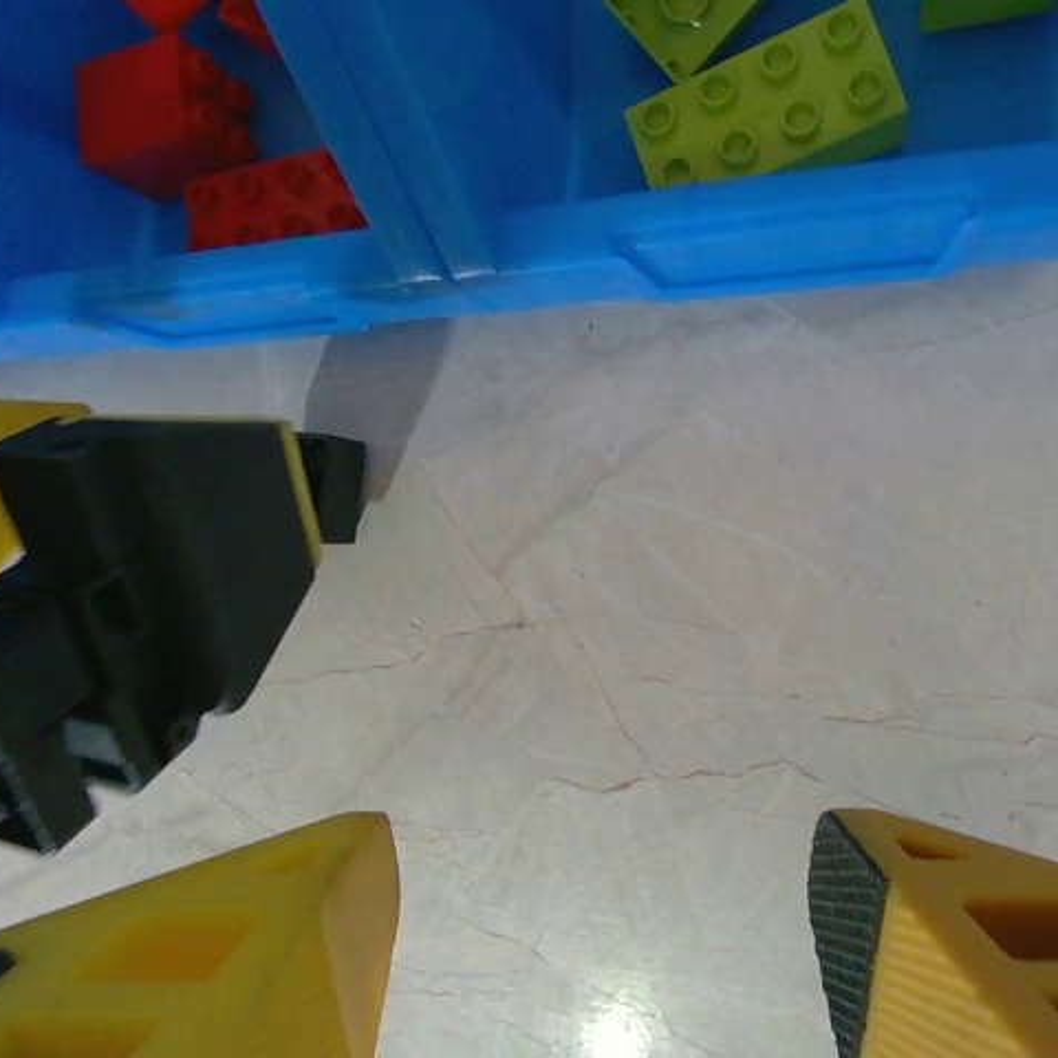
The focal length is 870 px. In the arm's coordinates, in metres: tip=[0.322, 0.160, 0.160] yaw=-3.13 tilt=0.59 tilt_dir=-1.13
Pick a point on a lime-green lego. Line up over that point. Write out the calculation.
Lime-green lego: at (814, 98)
Where the gripper would land: (752, 698)
Offset right in the picture ≈ 0.023 m
Offset up in the picture ≈ 0.150 m
Picture right, in the arm's axes = (cos(yaw), sin(yaw)) = (cos(-3.13), sin(-3.13)) = (-1.000, -0.012)
Picture up, in the arm's axes = (-sin(yaw), cos(yaw)) = (0.012, -1.000)
Move = offset right × picture right + offset up × picture up = 0.023 × (-1.000, -0.012) + 0.150 × (0.012, -1.000) = (-0.021, -0.150) m
Goal = tip + move = (0.322, 0.160) + (-0.021, -0.150) = (0.301, 0.010) m
Distance to move = √((-0.021)² + (-0.150)²) = 0.151 m
Lined up before moving (within 0.02 m)? 0.151 ≥ 0.02, so no
